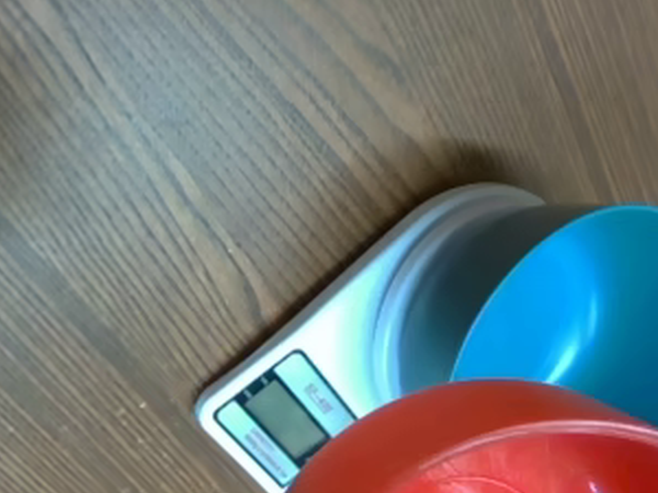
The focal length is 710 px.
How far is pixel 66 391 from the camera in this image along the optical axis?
319mm

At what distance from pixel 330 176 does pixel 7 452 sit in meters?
0.201

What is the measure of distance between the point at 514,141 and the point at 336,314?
0.145m

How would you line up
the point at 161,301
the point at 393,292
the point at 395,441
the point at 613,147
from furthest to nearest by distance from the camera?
the point at 613,147, the point at 393,292, the point at 161,301, the point at 395,441

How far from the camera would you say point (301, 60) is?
1.093 feet

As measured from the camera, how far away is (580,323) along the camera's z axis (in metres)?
0.403

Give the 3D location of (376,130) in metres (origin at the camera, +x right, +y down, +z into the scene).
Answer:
(0.023, -0.058, 0.363)

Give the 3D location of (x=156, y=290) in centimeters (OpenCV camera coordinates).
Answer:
(-8.1, 2.1, 32.8)

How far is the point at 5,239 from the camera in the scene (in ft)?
0.951

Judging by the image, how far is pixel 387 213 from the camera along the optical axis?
1.245 feet

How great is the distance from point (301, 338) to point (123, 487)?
0.386ft

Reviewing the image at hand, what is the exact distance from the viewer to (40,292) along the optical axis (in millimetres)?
302

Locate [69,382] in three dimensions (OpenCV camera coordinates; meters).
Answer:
(-0.120, 0.063, 0.319)

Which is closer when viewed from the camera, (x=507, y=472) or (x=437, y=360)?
(x=507, y=472)

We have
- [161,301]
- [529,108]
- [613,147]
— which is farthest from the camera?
[613,147]

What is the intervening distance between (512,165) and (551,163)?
30 millimetres

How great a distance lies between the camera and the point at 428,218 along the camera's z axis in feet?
1.200

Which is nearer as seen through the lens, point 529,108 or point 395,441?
point 395,441

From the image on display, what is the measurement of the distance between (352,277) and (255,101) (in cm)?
9.7

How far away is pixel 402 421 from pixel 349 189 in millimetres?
280

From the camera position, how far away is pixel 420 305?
1.093 feet

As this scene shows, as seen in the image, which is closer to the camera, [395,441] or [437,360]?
[395,441]

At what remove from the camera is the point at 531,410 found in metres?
0.086
